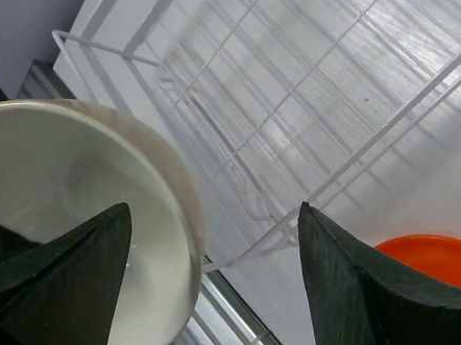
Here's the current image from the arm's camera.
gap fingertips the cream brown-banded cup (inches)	3.4
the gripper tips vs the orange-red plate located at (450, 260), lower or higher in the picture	higher
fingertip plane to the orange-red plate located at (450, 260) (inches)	2.2
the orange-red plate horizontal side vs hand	right
